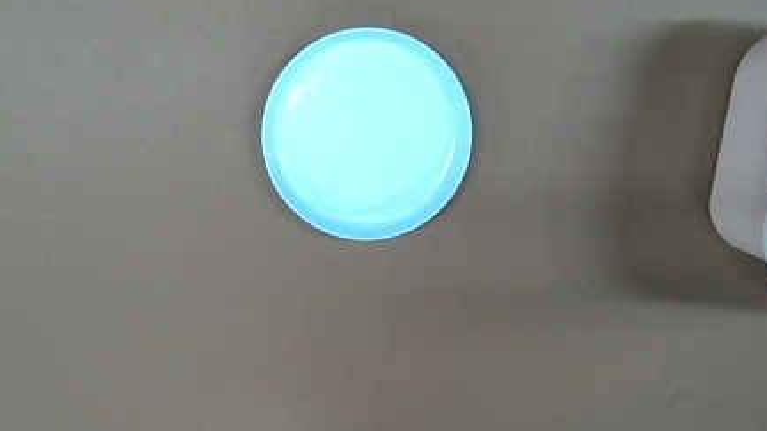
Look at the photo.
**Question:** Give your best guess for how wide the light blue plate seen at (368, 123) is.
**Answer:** 7.3 in

